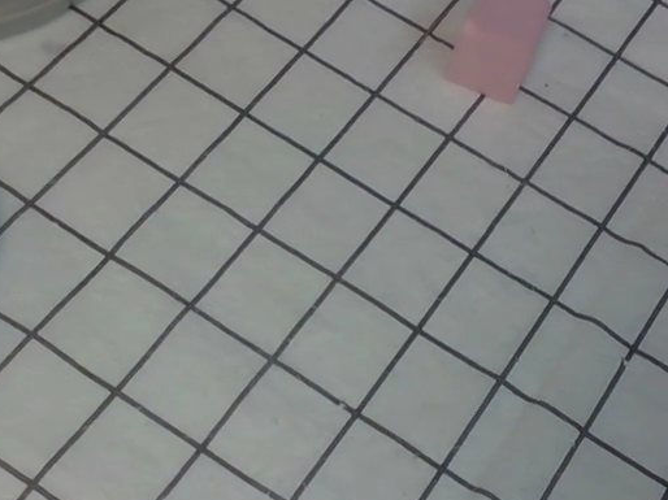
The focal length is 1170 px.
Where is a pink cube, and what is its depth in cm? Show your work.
Pixel: (507, 14)
Edge pixels: (463, 25), (533, 53)
Apparent size = √((533 − 463)² + (53 − 25)²) = 75 px
Real size ≈ 3.3 cm
Depth = focal length × real size / apparent size = 1170 × 3.3 / 75 = 51.5 cm
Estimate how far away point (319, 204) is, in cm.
50.7
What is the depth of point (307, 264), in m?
0.492
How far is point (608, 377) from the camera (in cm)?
48.6
